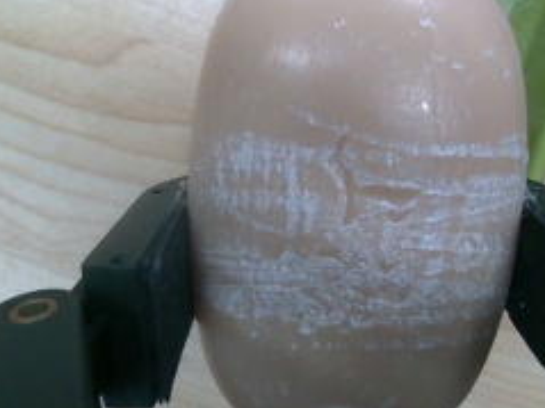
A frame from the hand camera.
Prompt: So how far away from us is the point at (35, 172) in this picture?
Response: 16.8 cm.

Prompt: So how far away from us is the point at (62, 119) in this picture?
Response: 16.3 cm.

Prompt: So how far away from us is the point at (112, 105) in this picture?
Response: 16.1 cm.

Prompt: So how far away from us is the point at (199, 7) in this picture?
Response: 15.3 cm.

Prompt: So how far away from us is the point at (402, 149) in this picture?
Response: 6.0 cm.

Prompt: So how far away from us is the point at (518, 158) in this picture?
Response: 6.6 cm.

